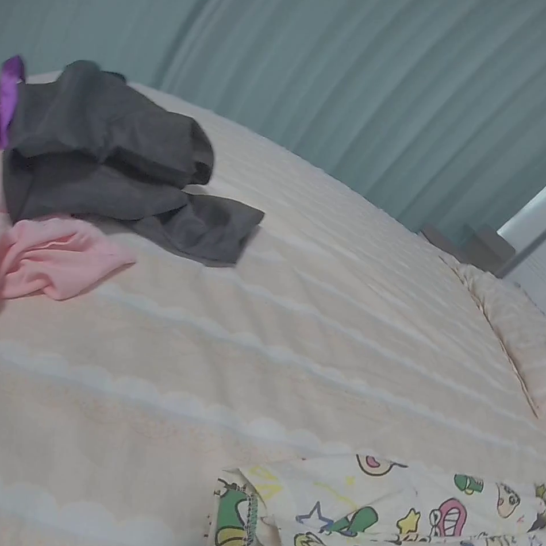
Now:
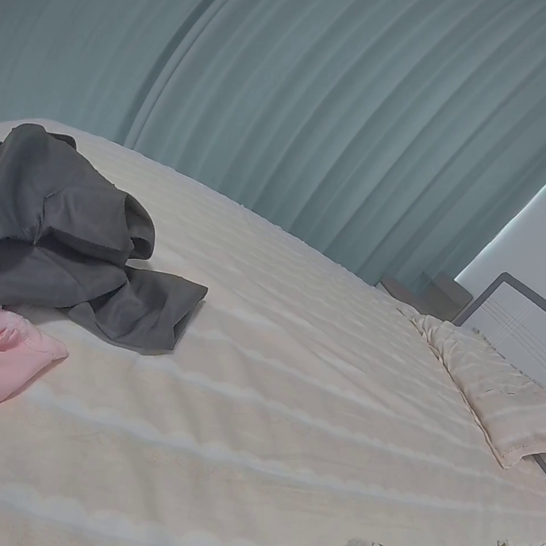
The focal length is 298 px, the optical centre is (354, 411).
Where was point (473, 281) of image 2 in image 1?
[517, 235]
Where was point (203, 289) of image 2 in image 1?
[260, 214]
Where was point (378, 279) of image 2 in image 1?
[419, 227]
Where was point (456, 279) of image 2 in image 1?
[499, 232]
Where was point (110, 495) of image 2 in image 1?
[183, 379]
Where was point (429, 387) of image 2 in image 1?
[470, 332]
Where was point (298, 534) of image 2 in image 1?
[355, 434]
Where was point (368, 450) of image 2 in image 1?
[415, 374]
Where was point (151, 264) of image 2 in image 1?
[208, 190]
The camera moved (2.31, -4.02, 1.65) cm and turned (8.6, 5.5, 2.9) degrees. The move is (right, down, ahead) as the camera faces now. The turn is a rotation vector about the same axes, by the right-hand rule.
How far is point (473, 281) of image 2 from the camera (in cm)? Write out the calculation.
In image 1: (517, 235)
Lens distortion: too large to triangulate
Depth ~ 150.9 cm
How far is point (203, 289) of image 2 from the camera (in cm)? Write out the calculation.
In image 1: (260, 214)
Lens distortion: too large to triangulate
Depth ~ 31.9 cm
